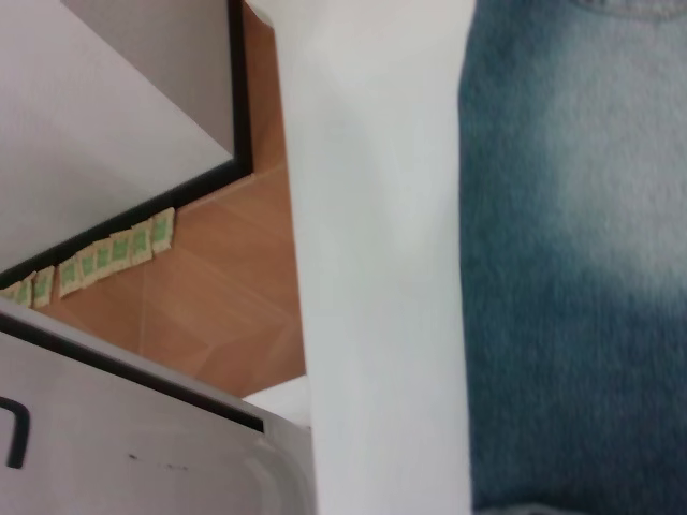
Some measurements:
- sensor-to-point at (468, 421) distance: 10.6 inches
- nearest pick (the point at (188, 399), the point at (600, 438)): the point at (600, 438)
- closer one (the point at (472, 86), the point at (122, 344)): the point at (472, 86)
